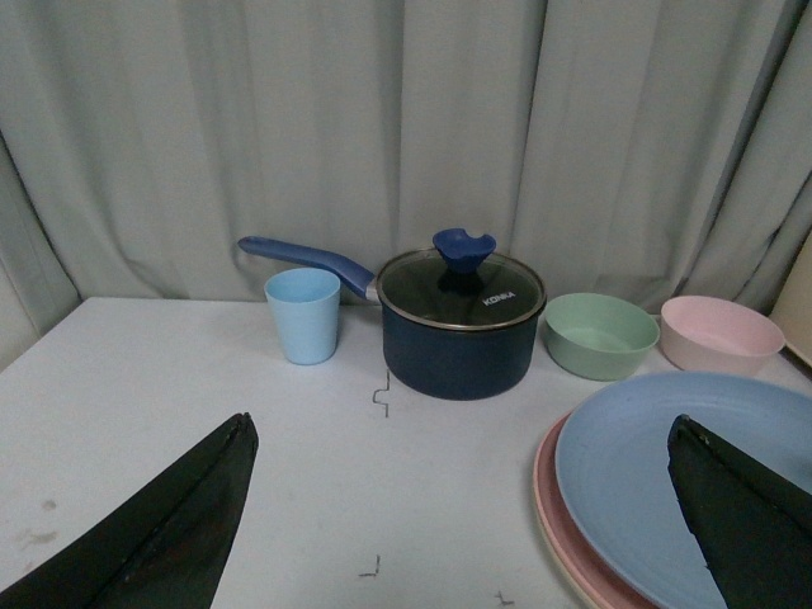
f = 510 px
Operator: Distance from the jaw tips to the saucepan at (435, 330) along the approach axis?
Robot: It's 12 inches.
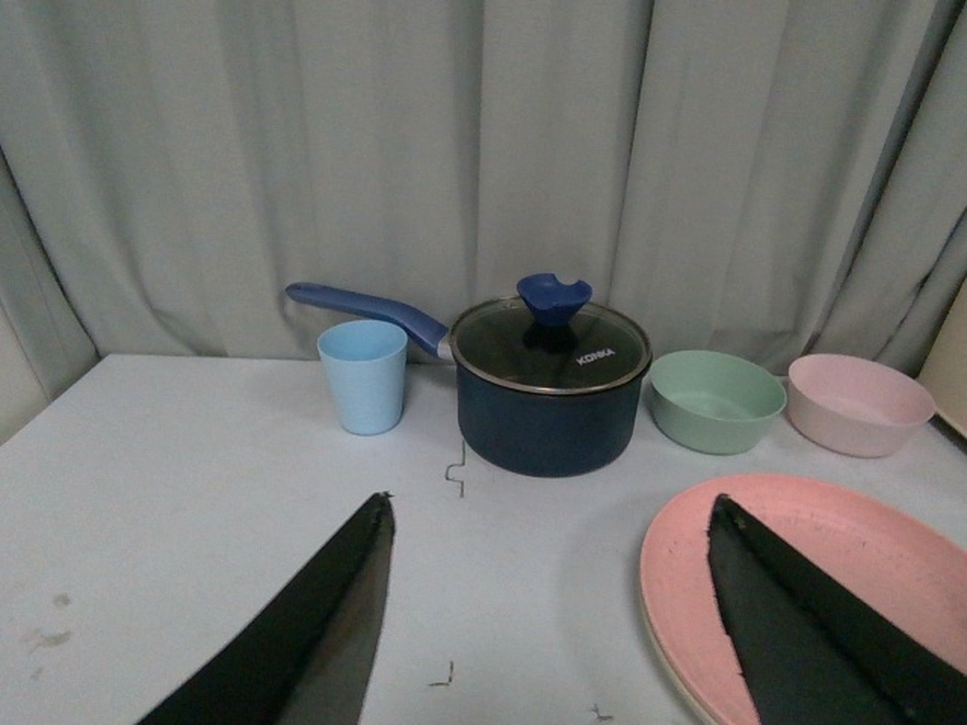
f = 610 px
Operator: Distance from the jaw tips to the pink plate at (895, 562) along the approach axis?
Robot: It's 8 inches.
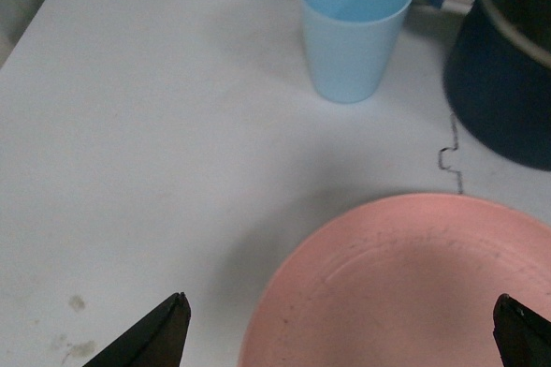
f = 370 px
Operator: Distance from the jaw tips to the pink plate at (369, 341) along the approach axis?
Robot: It's 3 inches.
